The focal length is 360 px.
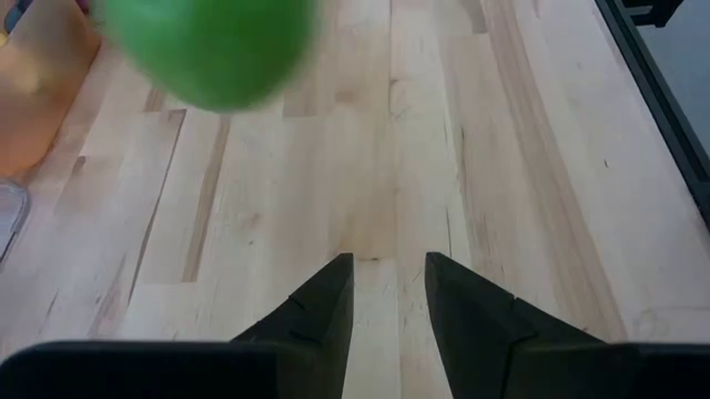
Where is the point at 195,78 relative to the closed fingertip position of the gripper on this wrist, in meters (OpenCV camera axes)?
(-0.065, -0.061, 0.011)

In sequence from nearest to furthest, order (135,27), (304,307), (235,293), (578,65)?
(304,307) < (135,27) < (235,293) < (578,65)

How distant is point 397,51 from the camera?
1.031 ft

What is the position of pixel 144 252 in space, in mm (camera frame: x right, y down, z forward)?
(-149, 35, 249)

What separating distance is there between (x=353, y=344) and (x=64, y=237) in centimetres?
22.8

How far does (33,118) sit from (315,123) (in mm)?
234

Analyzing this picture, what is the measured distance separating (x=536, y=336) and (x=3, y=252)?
35.5 cm

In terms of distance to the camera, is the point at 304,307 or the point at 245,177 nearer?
the point at 304,307

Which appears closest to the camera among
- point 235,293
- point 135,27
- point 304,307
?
point 304,307

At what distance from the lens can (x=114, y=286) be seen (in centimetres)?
23.9

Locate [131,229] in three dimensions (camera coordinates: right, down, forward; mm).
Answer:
(-165, 20, 259)

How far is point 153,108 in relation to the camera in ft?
1.038

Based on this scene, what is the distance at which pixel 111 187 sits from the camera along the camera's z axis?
0.280 meters

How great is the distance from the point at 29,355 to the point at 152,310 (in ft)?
0.737

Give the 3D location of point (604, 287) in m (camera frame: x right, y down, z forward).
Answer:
(0.140, 0.049, 0.203)

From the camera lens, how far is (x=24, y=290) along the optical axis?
0.245 metres

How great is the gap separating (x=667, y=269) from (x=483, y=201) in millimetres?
108

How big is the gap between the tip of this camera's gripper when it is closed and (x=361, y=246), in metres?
0.123

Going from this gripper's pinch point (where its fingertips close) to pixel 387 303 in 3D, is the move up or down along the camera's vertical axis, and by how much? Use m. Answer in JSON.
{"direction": "down", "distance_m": 0.041}

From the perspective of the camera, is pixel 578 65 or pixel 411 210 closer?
pixel 411 210

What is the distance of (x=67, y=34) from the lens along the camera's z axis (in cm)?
32.6

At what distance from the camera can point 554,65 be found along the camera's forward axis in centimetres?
28.6

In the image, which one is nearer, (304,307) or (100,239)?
(304,307)

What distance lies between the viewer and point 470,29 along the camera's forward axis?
1.040ft

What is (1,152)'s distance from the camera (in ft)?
0.891

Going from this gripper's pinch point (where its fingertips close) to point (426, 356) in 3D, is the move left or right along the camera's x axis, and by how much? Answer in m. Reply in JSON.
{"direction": "right", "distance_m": 0.028}

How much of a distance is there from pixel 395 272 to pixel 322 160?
0.101 metres
